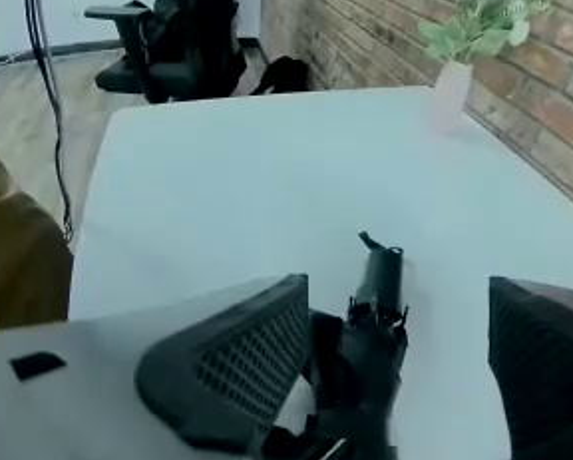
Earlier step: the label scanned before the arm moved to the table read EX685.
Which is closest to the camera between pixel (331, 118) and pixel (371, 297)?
pixel (371, 297)
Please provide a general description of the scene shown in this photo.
A white table with rounded corners stands beside a brick wall, with a pale pink vase of green foliage near its far end. Black gripper parts are visible in the foreground above the table. A black chair stands on the floor beyond the table.
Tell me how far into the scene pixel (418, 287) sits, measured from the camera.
27.8 cm
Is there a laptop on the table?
No, there is no laptop on the table.
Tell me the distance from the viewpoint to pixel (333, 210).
33.7 cm
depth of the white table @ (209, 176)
36.5 cm
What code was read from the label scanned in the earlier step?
EX685
